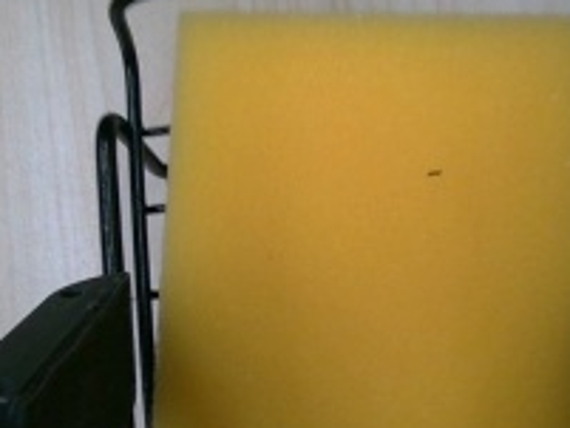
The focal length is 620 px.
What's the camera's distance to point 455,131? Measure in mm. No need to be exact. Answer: about 101mm
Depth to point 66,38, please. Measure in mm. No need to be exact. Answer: about 181mm
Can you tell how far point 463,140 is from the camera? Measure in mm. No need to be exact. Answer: about 101mm
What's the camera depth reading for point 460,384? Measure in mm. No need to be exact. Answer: about 81mm
